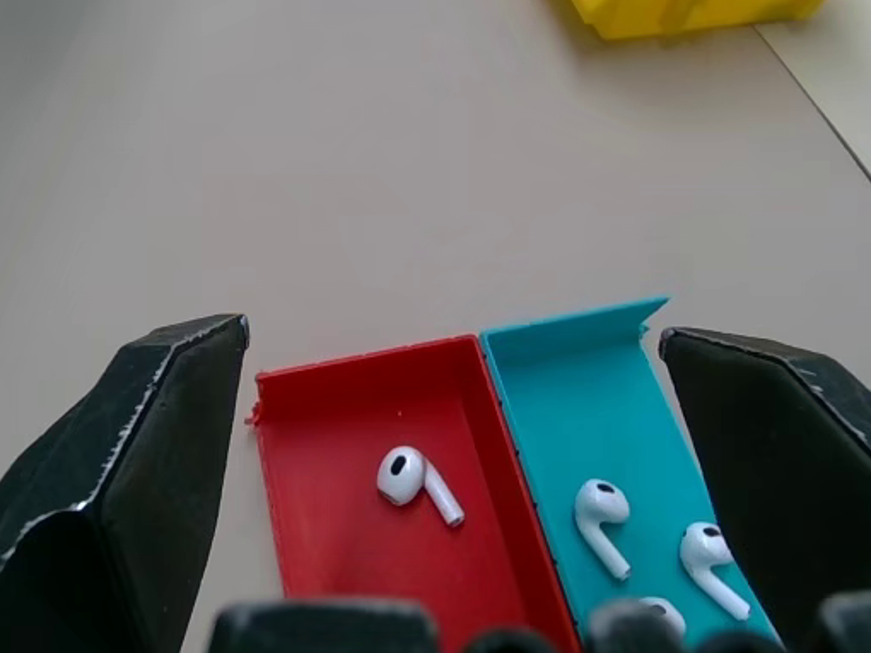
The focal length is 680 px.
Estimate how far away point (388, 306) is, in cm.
24.9
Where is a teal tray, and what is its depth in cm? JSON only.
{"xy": [588, 366], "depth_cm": 23.9}
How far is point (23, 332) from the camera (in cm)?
22.7
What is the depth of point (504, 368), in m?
0.232
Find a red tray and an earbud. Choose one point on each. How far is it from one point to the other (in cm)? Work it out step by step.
Red tray: pixel (330, 417), depth ~ 22.0 cm
Earbud: pixel (702, 549), depth ~ 20.4 cm
Offset in the image plane ~ 12.1 cm
Depth offset = 22.0 - 20.4 = 1.6 cm
Straight-line distance = sqrt(offset in the image plane**2 + depth offset**2) = sqrt(12.1**2 + 1.6**2) = 12.2 cm
